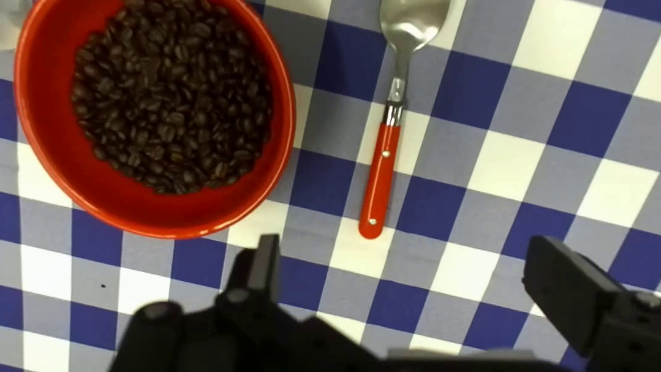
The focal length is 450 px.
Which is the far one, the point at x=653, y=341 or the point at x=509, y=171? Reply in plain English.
The point at x=509, y=171 is farther.
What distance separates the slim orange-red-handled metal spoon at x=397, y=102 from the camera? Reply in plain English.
About 11.7 inches from the camera.
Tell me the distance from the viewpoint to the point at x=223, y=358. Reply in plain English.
4.4 inches from the camera.
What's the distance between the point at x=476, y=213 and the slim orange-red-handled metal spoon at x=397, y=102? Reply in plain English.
About 4.0 inches apart.
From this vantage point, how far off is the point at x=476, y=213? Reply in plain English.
Roughly 13.0 inches.
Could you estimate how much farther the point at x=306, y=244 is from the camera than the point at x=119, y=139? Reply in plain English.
Around 1.8 inches, I think.
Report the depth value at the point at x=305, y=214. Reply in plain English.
About 13.1 inches from the camera.
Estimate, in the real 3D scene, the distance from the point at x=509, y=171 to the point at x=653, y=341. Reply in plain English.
9.1 inches
